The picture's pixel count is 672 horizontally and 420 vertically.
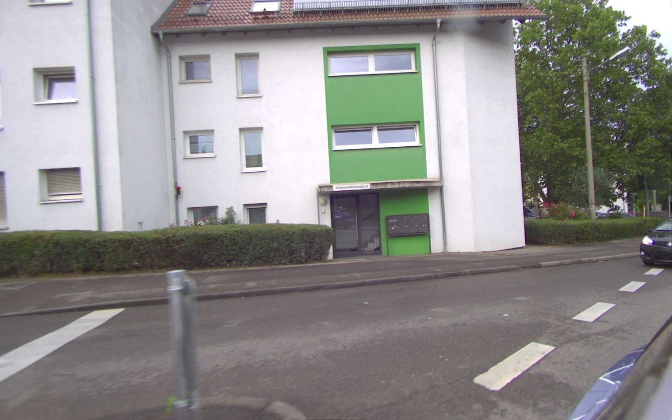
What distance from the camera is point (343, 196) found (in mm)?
13351

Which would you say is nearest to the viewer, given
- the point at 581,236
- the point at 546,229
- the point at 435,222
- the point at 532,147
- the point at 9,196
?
the point at 9,196

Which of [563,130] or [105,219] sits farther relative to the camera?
[563,130]

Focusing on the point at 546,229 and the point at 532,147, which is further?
the point at 532,147

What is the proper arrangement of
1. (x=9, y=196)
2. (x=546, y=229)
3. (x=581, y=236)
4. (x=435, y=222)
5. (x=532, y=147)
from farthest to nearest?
1. (x=532, y=147)
2. (x=581, y=236)
3. (x=546, y=229)
4. (x=435, y=222)
5. (x=9, y=196)

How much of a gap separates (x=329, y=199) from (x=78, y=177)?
7.89m

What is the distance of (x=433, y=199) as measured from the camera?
1319cm

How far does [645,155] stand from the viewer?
2099 centimetres

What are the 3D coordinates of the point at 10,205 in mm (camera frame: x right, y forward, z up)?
(-9065, 9803, 17)

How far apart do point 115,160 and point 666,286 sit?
13580 mm

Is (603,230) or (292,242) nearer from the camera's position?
(292,242)

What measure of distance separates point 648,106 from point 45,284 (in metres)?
30.1

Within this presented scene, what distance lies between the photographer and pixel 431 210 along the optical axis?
43.3ft

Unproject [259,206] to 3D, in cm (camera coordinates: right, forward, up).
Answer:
(-274, 1323, -1)

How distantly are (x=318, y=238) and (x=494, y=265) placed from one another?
514 cm

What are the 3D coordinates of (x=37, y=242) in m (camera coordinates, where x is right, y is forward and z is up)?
(-7.25, 8.57, -0.86)

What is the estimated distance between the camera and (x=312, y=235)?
1046 centimetres

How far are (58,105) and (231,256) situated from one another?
21.1 feet

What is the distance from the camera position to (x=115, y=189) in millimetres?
9908

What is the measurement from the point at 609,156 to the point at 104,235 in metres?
27.3

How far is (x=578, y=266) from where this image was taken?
33.1 feet

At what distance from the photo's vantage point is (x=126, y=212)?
10.1m

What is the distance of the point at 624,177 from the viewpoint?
77.4ft
